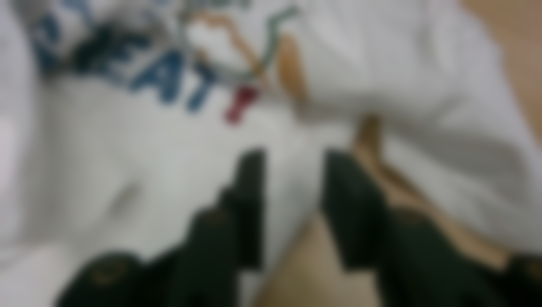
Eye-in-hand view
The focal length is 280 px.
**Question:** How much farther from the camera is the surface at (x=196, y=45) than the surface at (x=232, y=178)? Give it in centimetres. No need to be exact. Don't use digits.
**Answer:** Two centimetres.

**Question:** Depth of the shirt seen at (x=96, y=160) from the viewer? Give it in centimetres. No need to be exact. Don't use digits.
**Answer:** Fourteen centimetres.

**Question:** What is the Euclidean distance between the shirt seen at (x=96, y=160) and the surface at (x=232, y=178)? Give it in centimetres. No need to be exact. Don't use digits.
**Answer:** Seven centimetres.

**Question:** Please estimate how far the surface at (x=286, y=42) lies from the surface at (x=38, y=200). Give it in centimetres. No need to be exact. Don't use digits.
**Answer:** Fourteen centimetres.

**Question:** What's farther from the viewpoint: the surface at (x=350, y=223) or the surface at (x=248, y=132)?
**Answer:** The surface at (x=248, y=132).

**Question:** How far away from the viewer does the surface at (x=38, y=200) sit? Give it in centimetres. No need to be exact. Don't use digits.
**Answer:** Twelve centimetres.

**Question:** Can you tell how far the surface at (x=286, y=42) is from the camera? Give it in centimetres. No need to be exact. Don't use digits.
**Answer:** Fifteen centimetres.

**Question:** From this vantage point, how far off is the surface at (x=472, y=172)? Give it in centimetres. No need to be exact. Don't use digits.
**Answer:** Fourteen centimetres.

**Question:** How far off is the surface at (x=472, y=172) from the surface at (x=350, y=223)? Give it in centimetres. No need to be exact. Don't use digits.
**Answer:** Ten centimetres.

